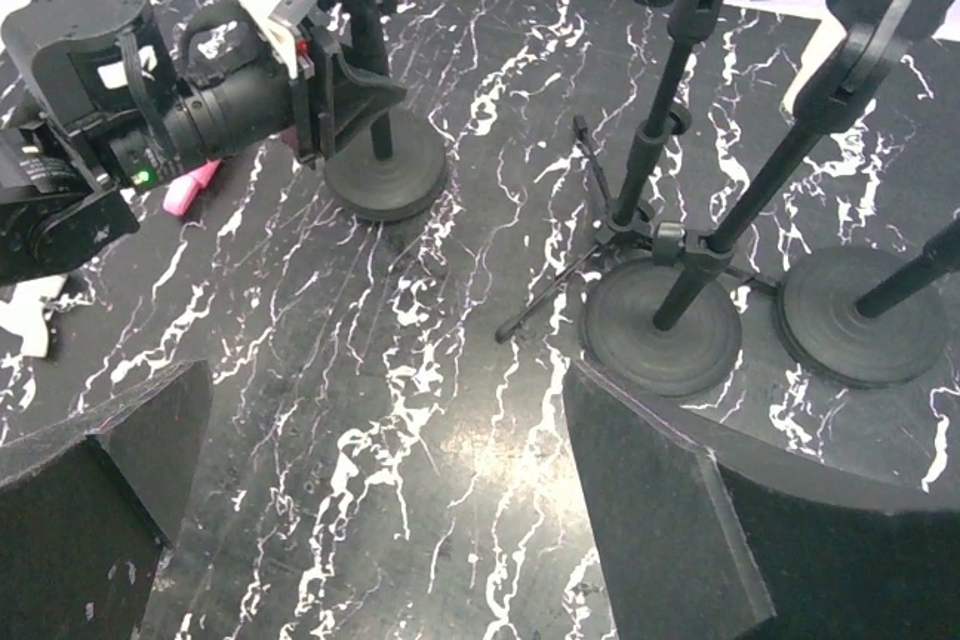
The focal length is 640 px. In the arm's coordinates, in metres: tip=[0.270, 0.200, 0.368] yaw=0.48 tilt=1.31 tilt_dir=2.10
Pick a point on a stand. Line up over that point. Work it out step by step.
Stand: at (385, 177)
Going straight down, the gripper lands at: (479, 514)
Offset right in the image ≈ -0.061 m
Offset up in the image ≈ 0.279 m
Image right, in the arm's axes = (cos(yaw), sin(yaw)) = (cos(0.48), sin(0.48)) = (0.887, 0.462)
Image up, in the arm's axes = (-sin(yaw), cos(yaw)) = (-0.462, 0.887)
Move = offset right × image right + offset up × image up = -0.061 × (0.887, 0.462) + 0.279 × (-0.462, 0.887) = (-0.183, 0.219) m
Goal = tip + move = (0.270, 0.200) + (-0.183, 0.219) = (0.087, 0.419) m
Length of the move = √((-0.183)² + 0.219²) = 0.285 m
Lined up to begin with (within 0.02 m)? 0.285 ≥ 0.02, so no
